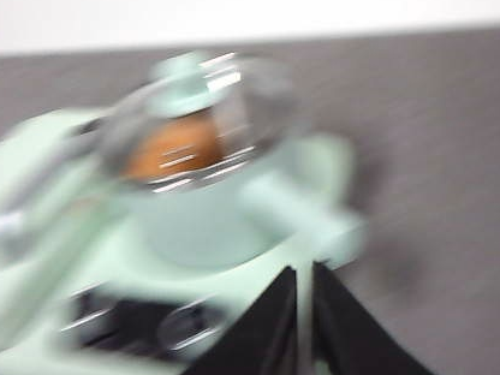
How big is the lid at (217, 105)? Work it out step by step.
Real size ≈ 15.0 cm
Opposite edges: (104, 163), (285, 72)
Size in the image = √((285 − 104)² + (163 − 72)²) = 203 px
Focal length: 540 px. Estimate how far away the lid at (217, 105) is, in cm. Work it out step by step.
Distance = focal length × real size ÷ size in the image = 540 × 15.0 ÷ 203 = 39.9 cm
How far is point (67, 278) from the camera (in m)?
0.42
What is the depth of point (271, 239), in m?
0.40
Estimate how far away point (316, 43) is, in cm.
77.4
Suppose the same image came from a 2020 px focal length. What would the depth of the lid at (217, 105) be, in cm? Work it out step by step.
Distance = focal length × real size ÷ size in the image = 2020 × 15.0 ÷ 203 = 149.3 cm
